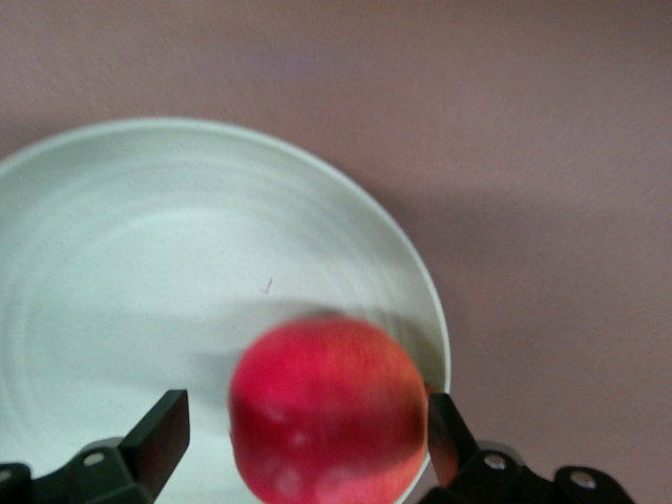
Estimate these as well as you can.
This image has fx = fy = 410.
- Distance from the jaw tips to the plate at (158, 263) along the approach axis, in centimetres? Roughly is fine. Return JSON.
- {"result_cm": 2}
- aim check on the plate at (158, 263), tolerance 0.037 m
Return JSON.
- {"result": false}
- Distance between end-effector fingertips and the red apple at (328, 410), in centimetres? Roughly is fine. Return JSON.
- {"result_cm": 3}
